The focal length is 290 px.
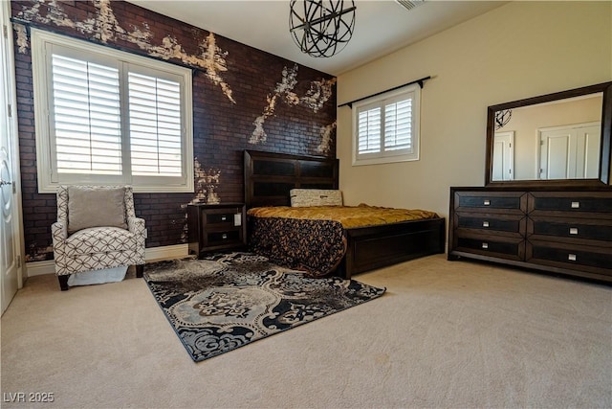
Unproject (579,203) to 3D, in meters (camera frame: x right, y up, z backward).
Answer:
(2.58, 0.01, -2.72)

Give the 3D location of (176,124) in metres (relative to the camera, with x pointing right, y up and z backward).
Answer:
(-1.75, 1.09, -3.90)

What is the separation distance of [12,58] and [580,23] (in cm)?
576

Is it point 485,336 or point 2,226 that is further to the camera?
point 2,226

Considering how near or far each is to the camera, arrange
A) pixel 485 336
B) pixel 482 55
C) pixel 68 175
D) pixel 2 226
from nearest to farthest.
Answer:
pixel 485 336 < pixel 2 226 < pixel 68 175 < pixel 482 55

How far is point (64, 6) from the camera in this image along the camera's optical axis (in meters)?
3.12

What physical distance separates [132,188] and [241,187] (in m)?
1.51

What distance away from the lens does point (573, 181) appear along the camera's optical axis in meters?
2.95

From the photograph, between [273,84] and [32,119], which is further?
[273,84]

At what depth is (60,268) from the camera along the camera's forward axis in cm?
246

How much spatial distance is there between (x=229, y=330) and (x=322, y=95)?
15.6 feet

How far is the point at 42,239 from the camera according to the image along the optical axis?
9.97 ft

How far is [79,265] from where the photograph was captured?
252 centimetres

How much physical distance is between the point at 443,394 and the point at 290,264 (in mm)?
2199

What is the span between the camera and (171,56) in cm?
382

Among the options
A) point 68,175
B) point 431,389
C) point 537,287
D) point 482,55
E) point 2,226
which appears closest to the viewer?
point 431,389

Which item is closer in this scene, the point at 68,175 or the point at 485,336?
the point at 485,336

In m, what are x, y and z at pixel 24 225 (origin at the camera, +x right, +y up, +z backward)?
(-2.87, -0.21, -2.94)

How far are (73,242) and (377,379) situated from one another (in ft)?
8.73

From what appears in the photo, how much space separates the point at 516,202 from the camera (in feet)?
10.2

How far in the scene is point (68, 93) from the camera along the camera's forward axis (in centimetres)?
314

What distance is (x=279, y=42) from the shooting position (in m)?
4.42

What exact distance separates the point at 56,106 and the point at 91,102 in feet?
1.04
